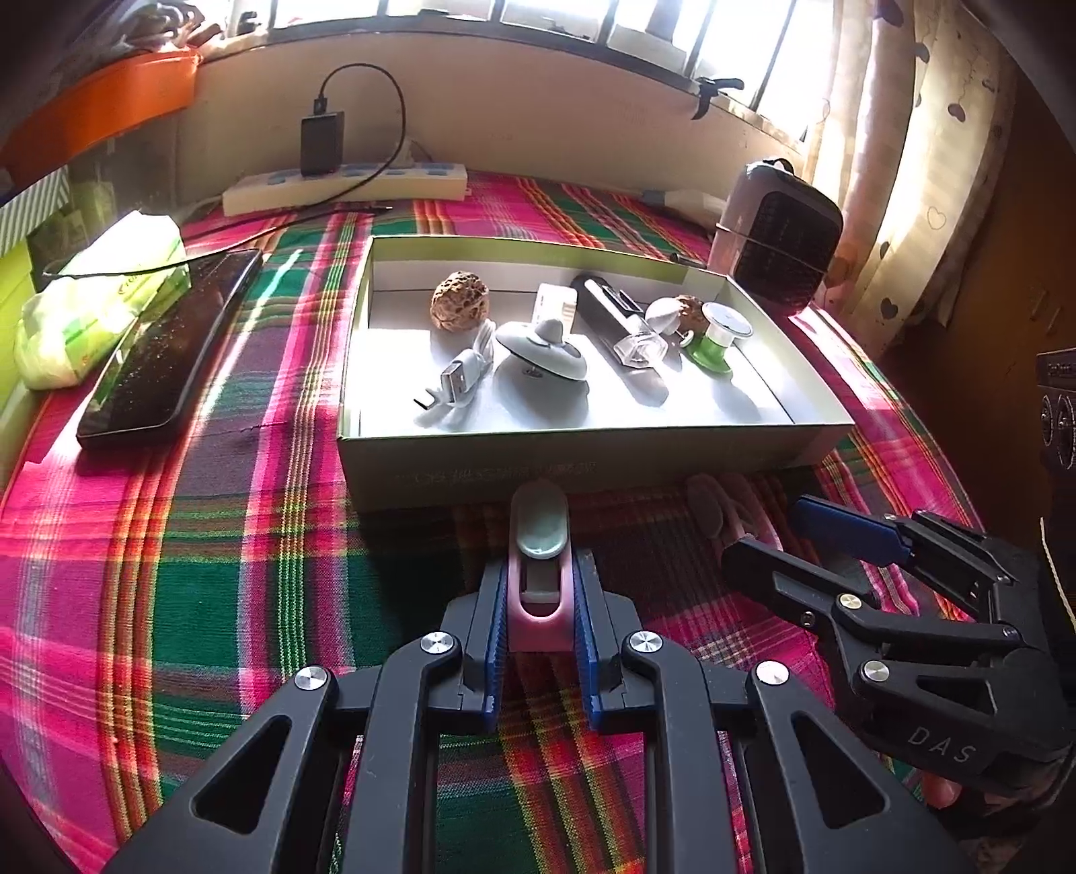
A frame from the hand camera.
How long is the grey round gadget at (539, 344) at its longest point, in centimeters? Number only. 3.9
